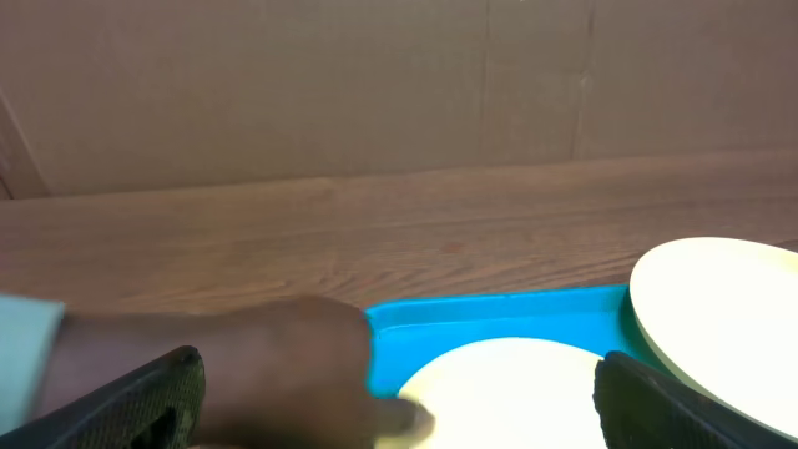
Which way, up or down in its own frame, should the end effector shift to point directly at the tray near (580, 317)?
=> down
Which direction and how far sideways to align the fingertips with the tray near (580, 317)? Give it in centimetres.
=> right 14.8 cm
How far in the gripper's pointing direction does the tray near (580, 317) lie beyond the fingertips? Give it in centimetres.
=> 19.4 cm
